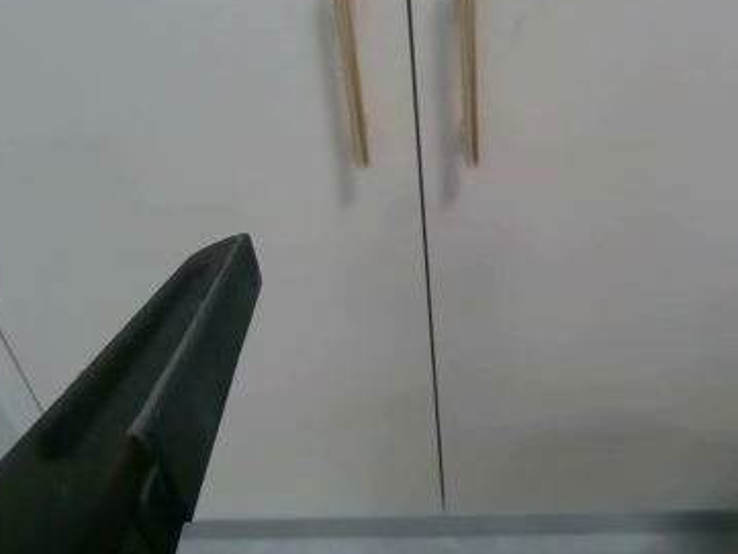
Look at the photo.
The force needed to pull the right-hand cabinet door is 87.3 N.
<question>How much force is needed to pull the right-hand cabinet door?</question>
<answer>Pulling the right-hand cabinet door takes 87.3 N of force.</answer>
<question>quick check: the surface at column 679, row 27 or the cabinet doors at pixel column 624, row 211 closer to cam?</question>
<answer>The surface at column 679, row 27.</answer>
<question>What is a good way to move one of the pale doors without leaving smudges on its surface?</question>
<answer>Pull gently by its handle</answer>
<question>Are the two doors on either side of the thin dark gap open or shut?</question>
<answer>The two doors are shut.</answer>
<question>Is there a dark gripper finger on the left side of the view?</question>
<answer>Yes, a dark gripper finger is on the left side.</answer>
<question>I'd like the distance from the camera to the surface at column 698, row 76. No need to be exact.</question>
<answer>421 mm.</answer>
